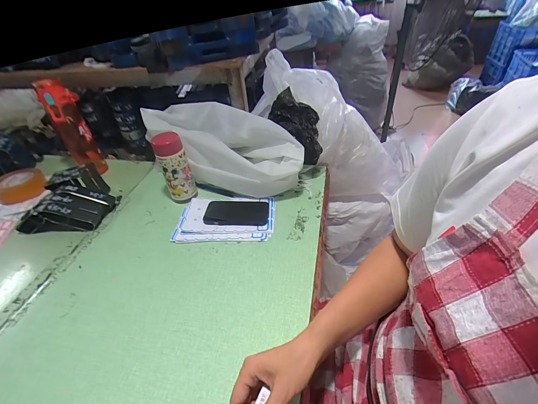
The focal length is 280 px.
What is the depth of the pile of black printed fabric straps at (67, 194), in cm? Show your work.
Edge pixels: (16, 229), (118, 201)
Real size ≈ 26.2 cm
Size in pixels = √((118 − 16)² + (229 − 201)²) = 106 px
Distance from the camera = focal length × real size / size in pixels = 280 × 26.2 / 106 = 69.2 cm
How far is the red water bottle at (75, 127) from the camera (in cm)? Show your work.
Edge pixels: (47, 79), (101, 174)
Real size ≈ 30.3 cm
Size in pixels = √((101 − 47)² + (174 − 79)²) = 109 px
Distance from the camera = focal length × real size / size in pixels = 280 × 30.3 / 109 = 77.8 cm
